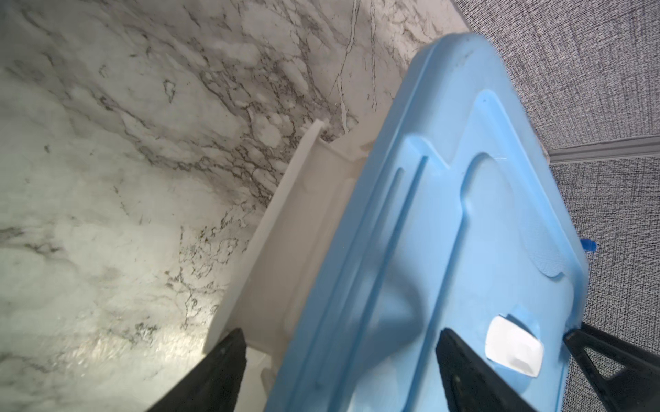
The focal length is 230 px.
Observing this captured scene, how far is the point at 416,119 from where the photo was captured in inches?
3.34

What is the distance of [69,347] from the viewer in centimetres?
16.3

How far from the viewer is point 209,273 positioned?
0.209 meters

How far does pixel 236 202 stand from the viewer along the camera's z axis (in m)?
0.219

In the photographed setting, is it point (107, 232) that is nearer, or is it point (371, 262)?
point (371, 262)

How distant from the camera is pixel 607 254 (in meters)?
0.620

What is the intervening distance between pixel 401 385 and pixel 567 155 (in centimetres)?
96.8

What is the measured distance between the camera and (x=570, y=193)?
0.711 m

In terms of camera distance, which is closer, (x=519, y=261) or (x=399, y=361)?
(x=399, y=361)

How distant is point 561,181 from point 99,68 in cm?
104.6

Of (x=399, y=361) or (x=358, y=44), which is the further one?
(x=358, y=44)

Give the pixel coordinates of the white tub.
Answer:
[307, 214]

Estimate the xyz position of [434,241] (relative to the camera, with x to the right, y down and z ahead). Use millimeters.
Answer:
(40, 12, 97)

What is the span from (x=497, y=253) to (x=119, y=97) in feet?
0.905

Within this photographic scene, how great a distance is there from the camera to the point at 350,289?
7.4 centimetres

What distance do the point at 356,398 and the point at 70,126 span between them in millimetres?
235

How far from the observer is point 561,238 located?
0.614ft

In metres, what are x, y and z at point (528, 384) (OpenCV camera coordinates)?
(0.148, 0.127, 0.180)
